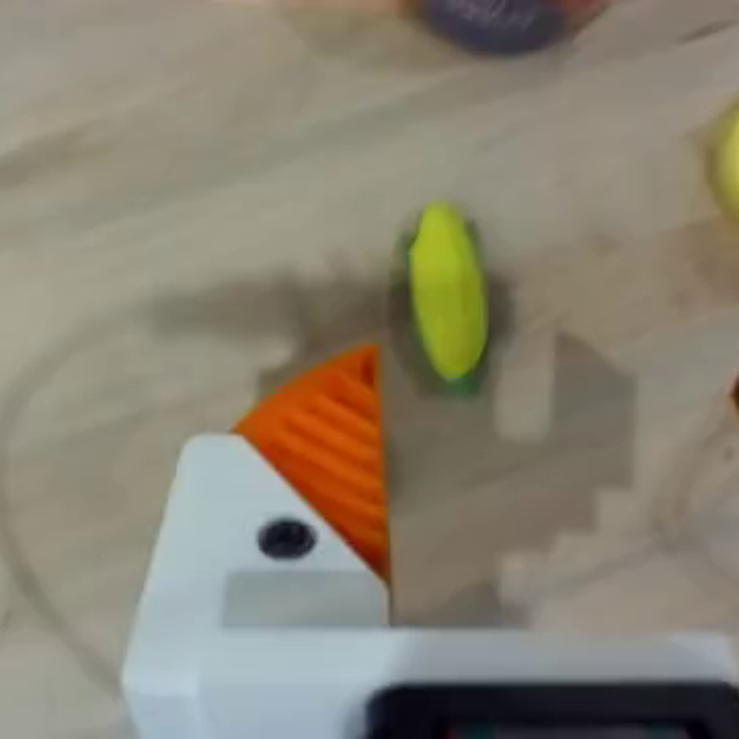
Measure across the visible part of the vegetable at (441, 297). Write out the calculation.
Real span ~ 3.8 cm
Endpoints: (407, 297), (487, 297)
Apparent span = 487 - 407 = 80 px
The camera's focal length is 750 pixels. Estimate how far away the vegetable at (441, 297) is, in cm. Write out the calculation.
Distance from the camera = focal length * real span / apparent span = 750 * 3.8 / 80 = 35.6 cm
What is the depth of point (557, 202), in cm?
39.4
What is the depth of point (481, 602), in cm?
36.6
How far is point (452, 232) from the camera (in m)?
0.36
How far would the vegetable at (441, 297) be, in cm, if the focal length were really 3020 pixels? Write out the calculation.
Distance from the camera = focal length * real span / apparent span = 3020 * 3.8 / 80 = 143.4 cm
